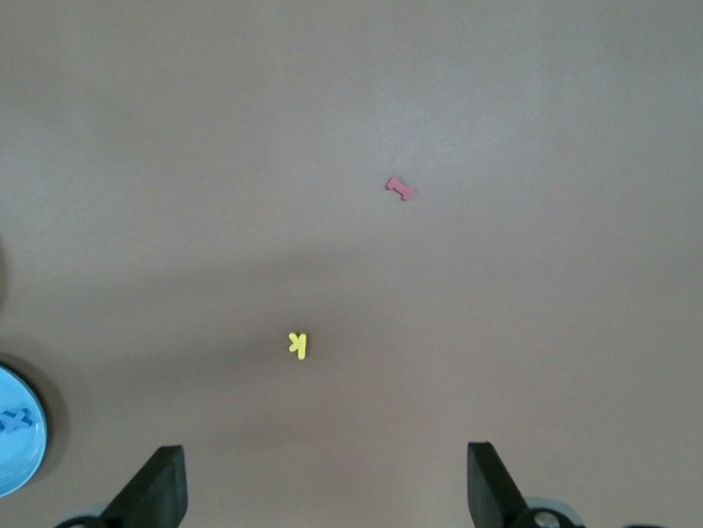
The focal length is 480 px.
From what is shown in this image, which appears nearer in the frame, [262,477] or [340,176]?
[340,176]

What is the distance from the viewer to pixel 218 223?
1.965 ft

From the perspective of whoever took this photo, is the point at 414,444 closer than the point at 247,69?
No

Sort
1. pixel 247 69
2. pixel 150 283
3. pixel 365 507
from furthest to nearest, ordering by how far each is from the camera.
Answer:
pixel 365 507
pixel 150 283
pixel 247 69

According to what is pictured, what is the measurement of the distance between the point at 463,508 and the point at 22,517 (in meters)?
0.61

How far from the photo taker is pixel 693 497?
0.65 metres

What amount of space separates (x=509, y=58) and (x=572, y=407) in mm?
454

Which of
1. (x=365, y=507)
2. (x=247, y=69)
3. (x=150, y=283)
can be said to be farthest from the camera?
(x=365, y=507)

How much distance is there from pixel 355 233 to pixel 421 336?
0.16 meters

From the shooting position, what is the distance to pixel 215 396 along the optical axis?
631mm

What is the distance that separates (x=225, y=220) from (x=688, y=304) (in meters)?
0.60

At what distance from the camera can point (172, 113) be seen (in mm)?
581

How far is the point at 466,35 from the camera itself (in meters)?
0.56

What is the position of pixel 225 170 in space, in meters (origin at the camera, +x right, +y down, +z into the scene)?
(-0.154, -0.115, 0.590)

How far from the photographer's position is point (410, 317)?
0.61 metres

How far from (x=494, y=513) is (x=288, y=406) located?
0.54m

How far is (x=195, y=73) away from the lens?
0.57 metres

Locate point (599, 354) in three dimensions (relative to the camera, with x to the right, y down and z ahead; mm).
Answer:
(327, 119, 618)

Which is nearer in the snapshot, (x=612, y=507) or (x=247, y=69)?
(x=247, y=69)

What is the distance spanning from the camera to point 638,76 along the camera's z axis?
22.38 inches

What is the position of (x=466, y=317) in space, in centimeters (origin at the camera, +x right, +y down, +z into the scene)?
(14.8, 6.9, 61.2)

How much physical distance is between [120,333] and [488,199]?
50.0cm

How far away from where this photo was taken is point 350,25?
0.56 meters
